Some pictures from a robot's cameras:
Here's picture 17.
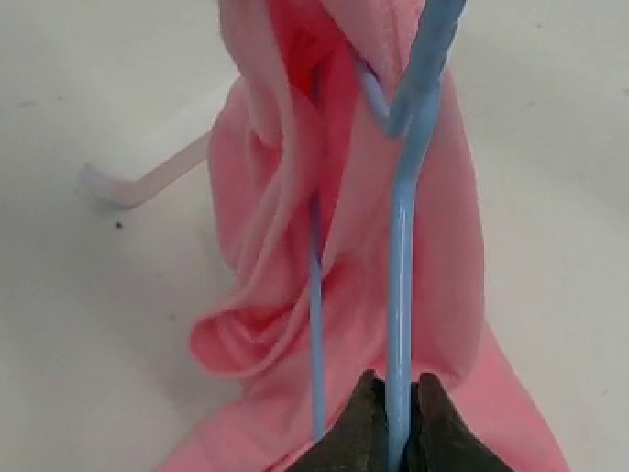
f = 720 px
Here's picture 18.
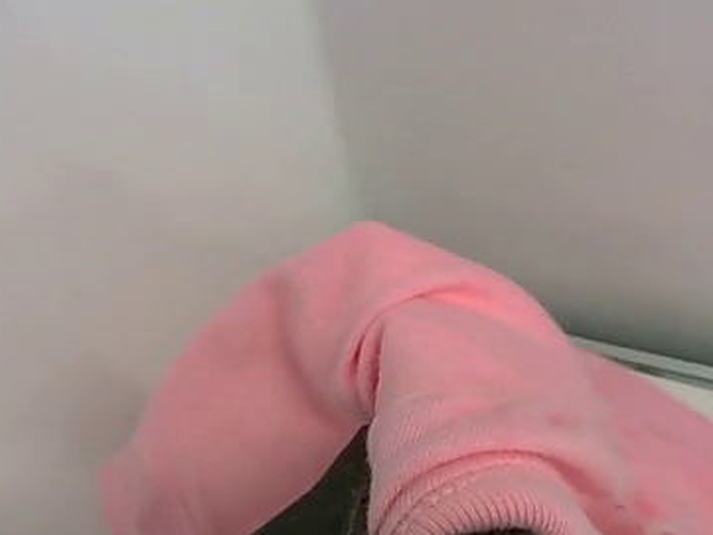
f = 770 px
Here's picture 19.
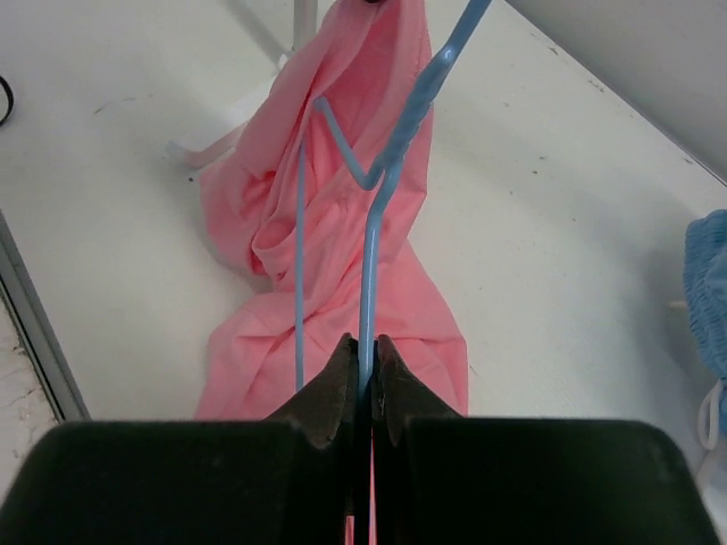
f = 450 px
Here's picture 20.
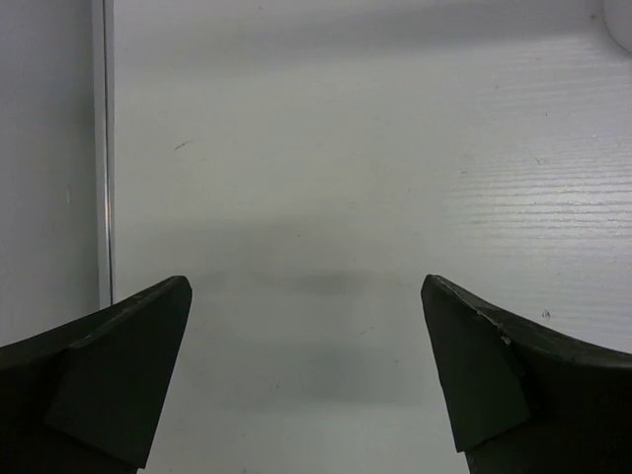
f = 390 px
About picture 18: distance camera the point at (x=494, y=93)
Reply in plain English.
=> Measured from the camera, the point at (x=494, y=93) is 17.6 in away.
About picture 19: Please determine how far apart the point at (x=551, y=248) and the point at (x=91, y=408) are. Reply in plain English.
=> The estimated distance from the point at (x=91, y=408) to the point at (x=551, y=248) is 17.0 in.
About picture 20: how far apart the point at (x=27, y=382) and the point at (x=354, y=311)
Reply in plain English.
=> The distance separating the point at (x=27, y=382) and the point at (x=354, y=311) is roughly 6.7 in.
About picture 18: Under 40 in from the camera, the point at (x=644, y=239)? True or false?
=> True.
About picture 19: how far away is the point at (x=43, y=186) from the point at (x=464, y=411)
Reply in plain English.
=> The point at (x=464, y=411) and the point at (x=43, y=186) sit about 16.7 in from each other.
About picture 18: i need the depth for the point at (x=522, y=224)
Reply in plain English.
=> The distance between the lens and the point at (x=522, y=224) is 20.5 in.
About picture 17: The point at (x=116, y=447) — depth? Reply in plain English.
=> The distance between the camera and the point at (x=116, y=447) comes out to 14.3 in.
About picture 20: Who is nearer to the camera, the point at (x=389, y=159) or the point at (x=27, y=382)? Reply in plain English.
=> From the camera's viewpoint, the closer of the point at (x=389, y=159) and the point at (x=27, y=382) is the point at (x=27, y=382).
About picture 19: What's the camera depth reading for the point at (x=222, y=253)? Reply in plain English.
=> Relative to the camera, the point at (x=222, y=253) sits at a depth of 15.0 in.
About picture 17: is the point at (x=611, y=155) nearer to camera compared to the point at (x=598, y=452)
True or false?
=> False.
